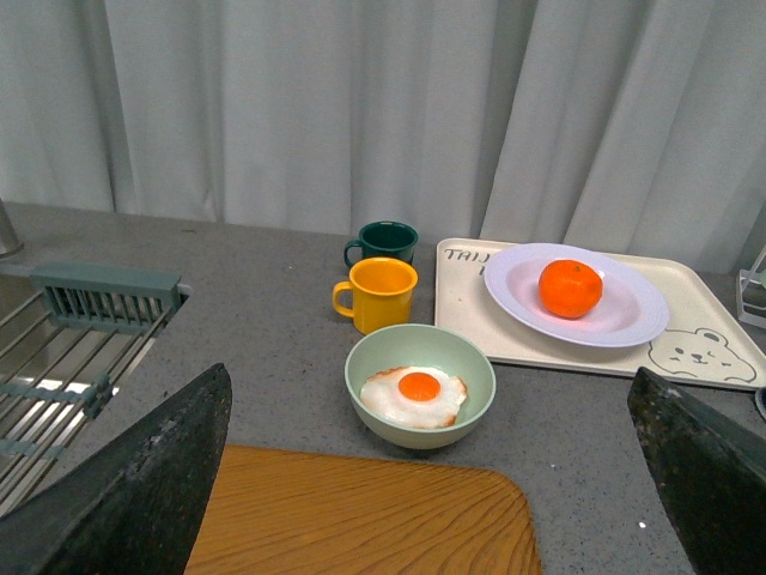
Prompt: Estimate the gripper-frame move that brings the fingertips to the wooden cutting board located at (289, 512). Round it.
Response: Go 8 centimetres to the left, 25 centimetres down and 15 centimetres forward.

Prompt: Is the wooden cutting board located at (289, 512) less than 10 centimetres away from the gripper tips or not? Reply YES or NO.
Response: NO.

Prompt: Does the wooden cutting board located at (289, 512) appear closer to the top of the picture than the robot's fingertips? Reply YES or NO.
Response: NO.

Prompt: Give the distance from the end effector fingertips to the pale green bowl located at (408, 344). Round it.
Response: 38 centimetres, roughly.

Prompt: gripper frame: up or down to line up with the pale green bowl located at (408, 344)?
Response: In the gripper frame, the vertical direction toward the pale green bowl located at (408, 344) is down.

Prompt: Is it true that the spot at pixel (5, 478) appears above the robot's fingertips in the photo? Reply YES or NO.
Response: NO.

